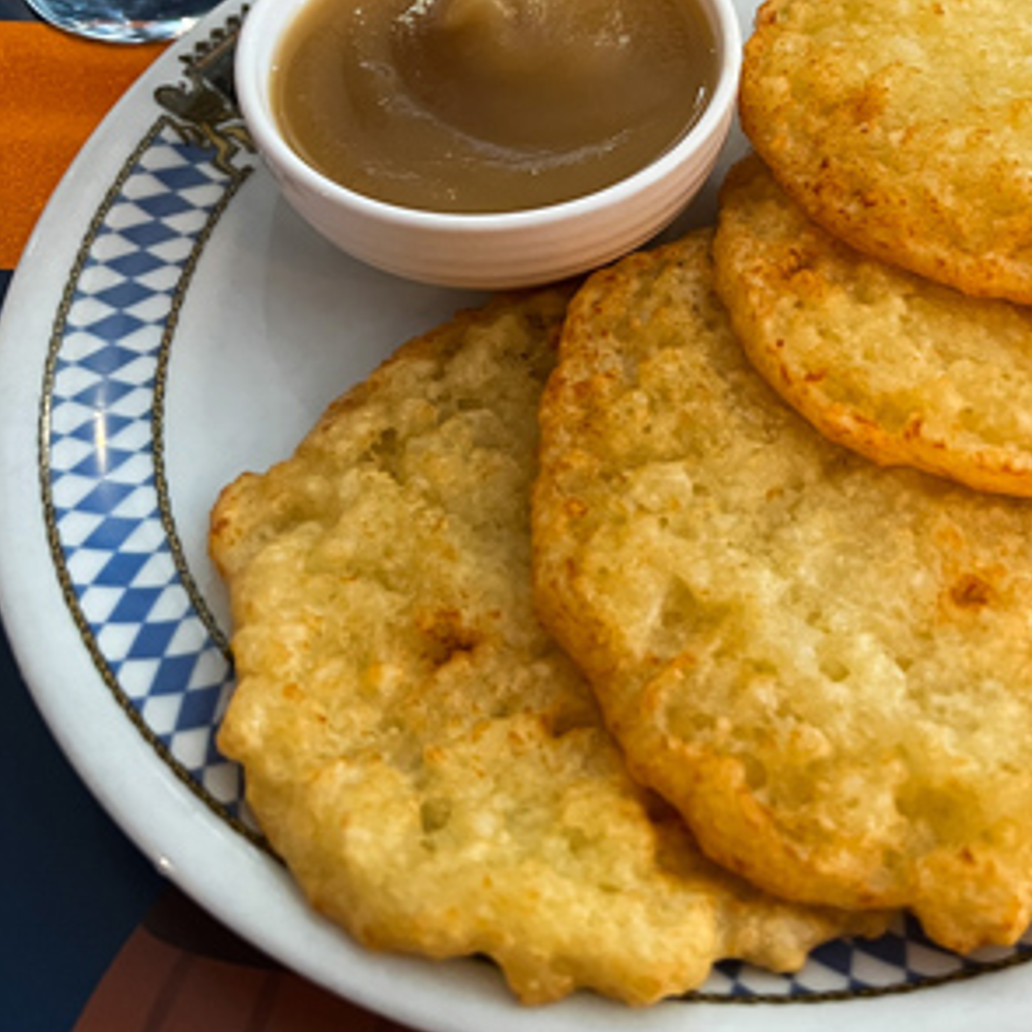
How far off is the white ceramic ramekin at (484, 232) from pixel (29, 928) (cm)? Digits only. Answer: 14.4
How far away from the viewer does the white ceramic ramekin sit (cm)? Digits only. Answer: 43.3
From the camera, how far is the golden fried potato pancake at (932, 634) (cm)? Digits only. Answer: 38.7
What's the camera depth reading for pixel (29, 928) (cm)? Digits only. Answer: 38.5
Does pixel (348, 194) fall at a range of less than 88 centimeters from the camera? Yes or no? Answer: Yes.
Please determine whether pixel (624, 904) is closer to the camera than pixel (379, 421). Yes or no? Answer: Yes.
